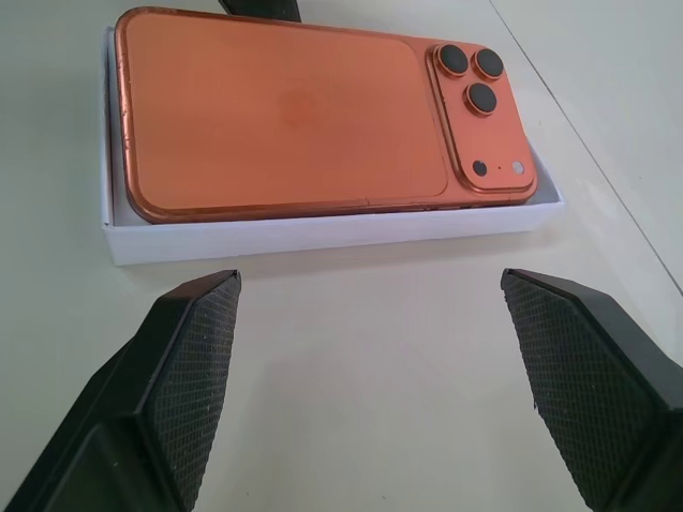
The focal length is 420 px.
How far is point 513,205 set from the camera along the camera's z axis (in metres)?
0.191

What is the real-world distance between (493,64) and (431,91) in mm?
42

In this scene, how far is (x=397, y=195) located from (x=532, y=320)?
8.4 centimetres

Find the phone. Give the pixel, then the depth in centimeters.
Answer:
(277, 117), 15.1 centimeters

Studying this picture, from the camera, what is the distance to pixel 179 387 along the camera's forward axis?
6.4 centimetres

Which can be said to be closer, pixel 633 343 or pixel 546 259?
pixel 633 343

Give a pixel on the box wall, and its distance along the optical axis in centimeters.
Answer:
(320, 241), 16.4 centimeters

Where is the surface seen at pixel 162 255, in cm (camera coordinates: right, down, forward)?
(-6.1, 0.0, 14.2)

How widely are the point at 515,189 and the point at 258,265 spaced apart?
0.116 metres

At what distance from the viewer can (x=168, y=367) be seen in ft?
0.202

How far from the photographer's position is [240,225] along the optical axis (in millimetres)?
137

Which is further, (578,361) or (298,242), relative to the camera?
(298,242)

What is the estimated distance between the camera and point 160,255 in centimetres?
14.2

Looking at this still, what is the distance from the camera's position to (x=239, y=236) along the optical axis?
143 mm

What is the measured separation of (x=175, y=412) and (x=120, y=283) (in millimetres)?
91

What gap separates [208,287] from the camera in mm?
83

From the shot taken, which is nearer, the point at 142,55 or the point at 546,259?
the point at 142,55

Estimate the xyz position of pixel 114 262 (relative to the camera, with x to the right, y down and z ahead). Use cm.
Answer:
(-7.6, 0.2, 14.0)

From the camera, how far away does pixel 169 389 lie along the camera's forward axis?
6.1 cm
